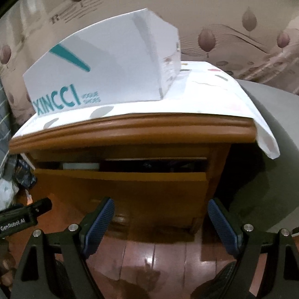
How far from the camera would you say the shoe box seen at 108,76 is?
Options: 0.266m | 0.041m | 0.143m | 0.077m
0.143m

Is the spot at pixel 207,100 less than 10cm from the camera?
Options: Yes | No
No

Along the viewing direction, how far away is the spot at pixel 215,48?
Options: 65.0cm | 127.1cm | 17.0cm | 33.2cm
33.2cm

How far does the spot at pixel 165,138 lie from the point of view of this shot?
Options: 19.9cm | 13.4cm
13.4cm

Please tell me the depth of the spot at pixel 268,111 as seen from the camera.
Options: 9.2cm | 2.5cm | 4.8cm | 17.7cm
17.7cm

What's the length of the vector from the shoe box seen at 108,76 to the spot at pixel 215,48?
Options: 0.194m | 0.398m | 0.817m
0.398m

